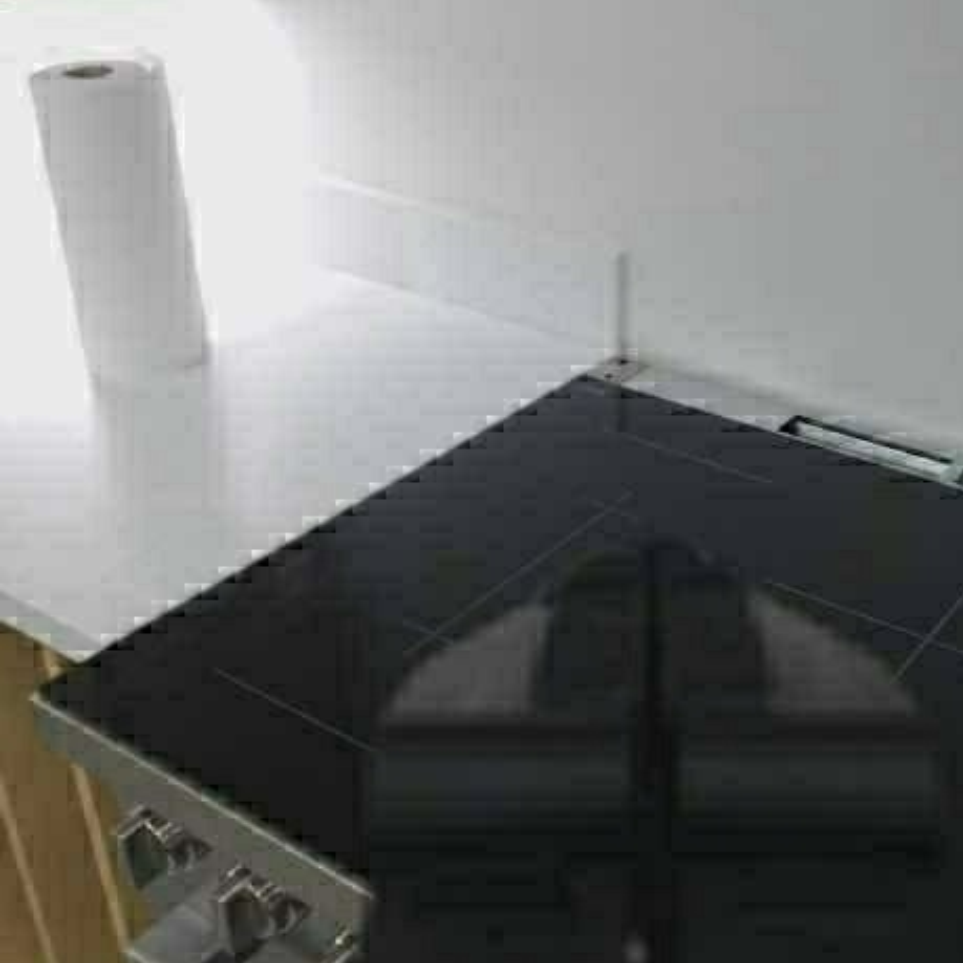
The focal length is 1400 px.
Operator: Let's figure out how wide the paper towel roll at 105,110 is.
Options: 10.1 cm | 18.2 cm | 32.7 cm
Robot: 10.1 cm
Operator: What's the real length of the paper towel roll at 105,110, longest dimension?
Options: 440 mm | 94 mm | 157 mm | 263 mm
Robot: 263 mm
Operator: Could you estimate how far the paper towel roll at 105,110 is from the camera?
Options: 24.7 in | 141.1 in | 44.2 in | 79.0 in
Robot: 44.2 in
